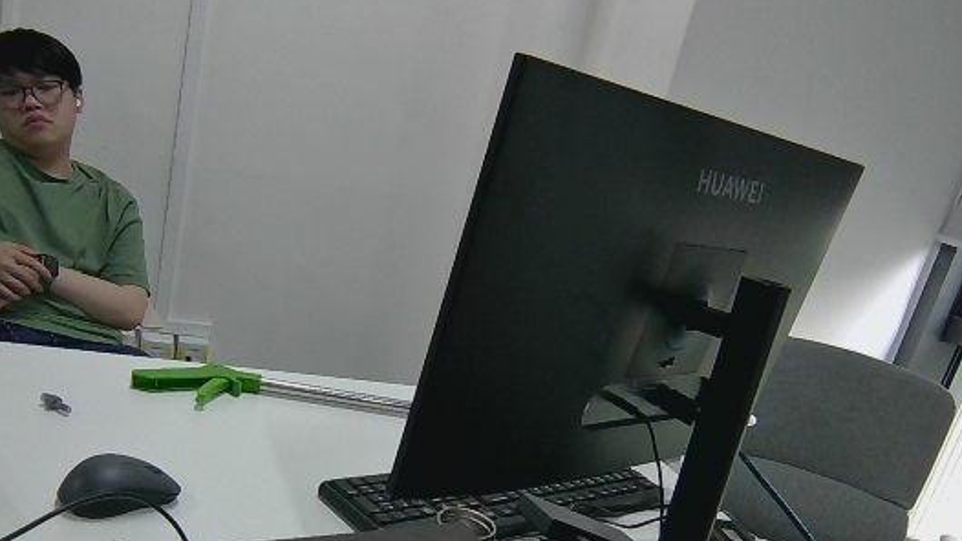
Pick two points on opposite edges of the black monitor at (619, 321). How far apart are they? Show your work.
True span ≈ 31.2 cm
Edge pixels: (568, 477), (690, 107)
Span in the image = √((690 - 568)² + (477 - 107)²) = 390 px
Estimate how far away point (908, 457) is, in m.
1.604
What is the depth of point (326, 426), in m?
1.069
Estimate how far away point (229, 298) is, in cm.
239.7
